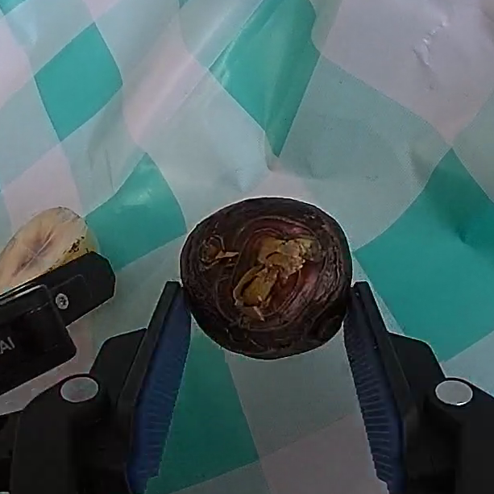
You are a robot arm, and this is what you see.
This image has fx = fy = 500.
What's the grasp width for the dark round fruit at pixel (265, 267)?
39mm
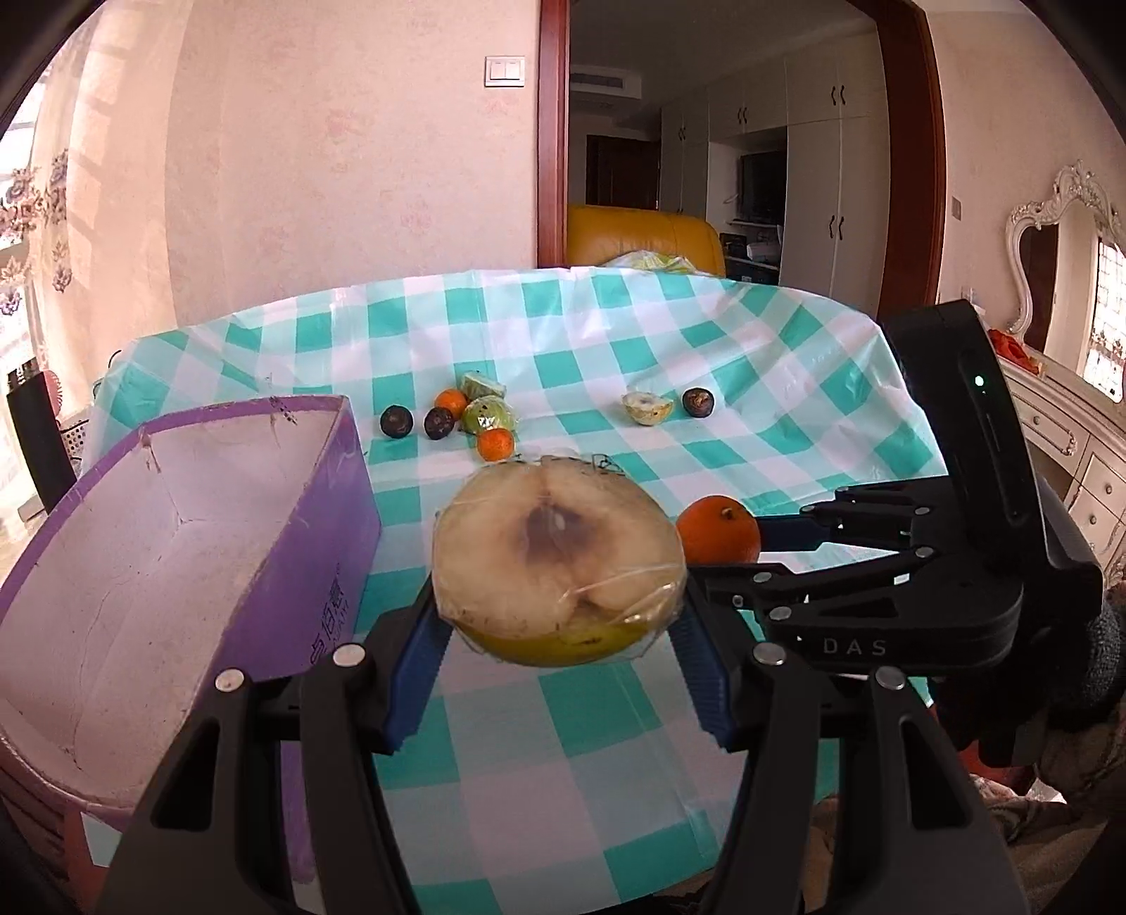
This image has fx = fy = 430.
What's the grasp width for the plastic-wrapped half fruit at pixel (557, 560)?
59mm
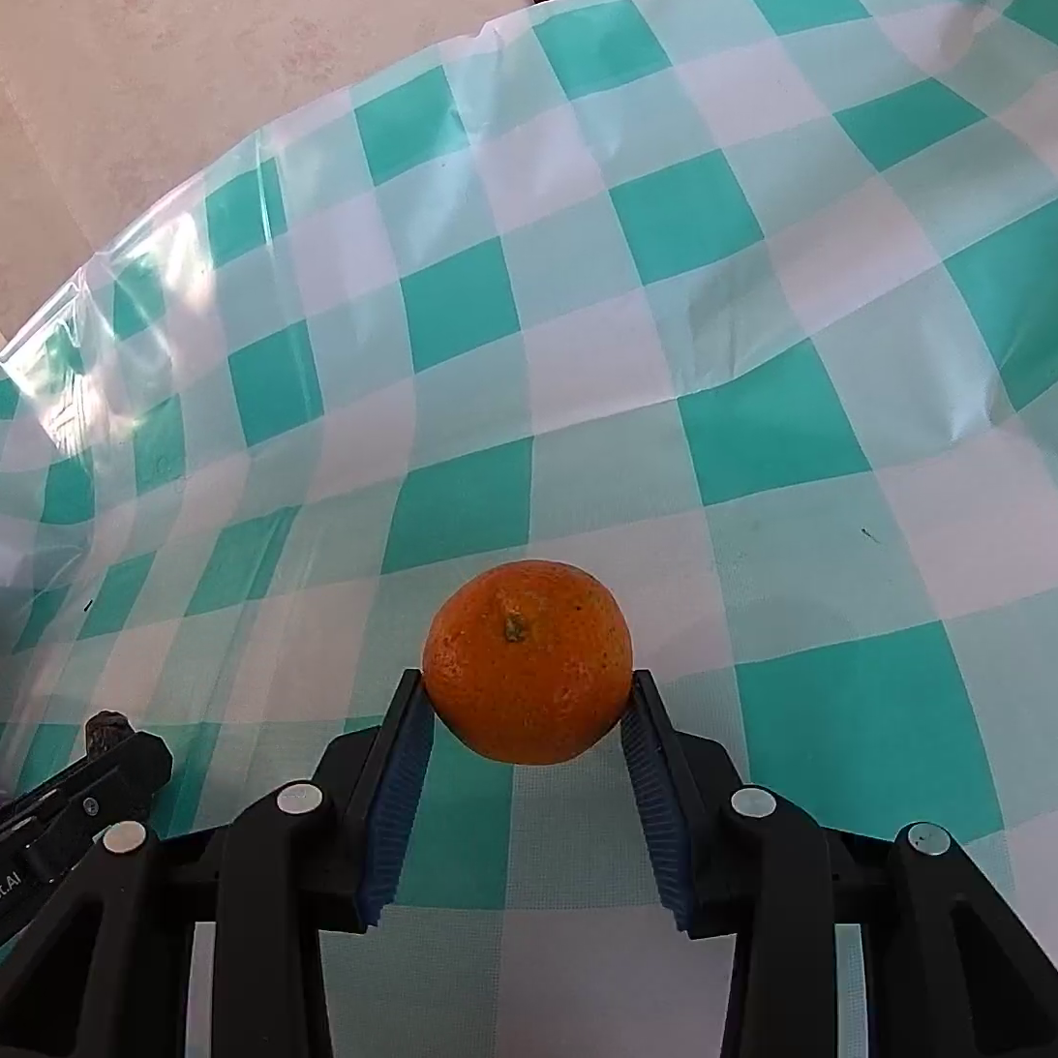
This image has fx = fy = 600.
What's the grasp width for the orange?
40mm
